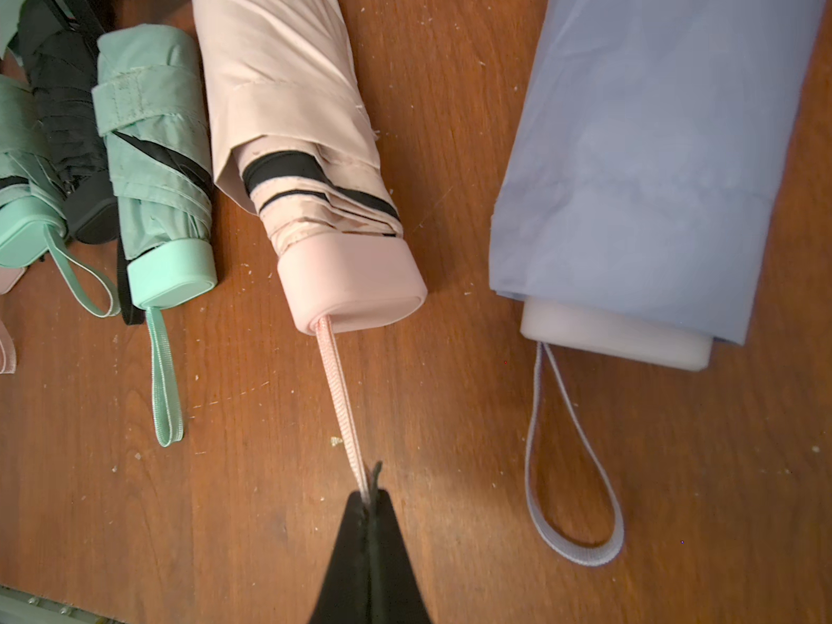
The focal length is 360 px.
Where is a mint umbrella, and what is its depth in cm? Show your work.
Location: (148, 93)
Edge pixels: (121, 239), (209, 228)
Size in the image = sqrt((209 - 121)**2 + (239 - 228)**2) = 89 px
Physical size ~ 5.2 cm
Distance = focal length * physical size / size in the image = 360 * 5.2 / 89 = 21.0 cm
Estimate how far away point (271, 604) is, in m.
0.18
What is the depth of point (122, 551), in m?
0.23
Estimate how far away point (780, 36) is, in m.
0.10
